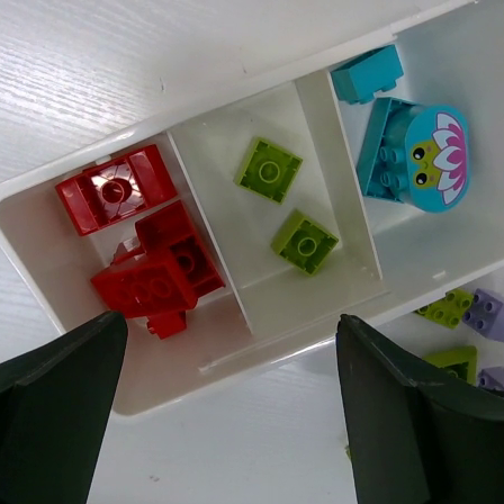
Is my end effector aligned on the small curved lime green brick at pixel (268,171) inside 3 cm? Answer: No.
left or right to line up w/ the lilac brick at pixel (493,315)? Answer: right
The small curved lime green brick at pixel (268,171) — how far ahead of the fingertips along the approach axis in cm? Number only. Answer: 14.5
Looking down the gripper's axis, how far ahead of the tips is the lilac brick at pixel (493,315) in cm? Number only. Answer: 11.3
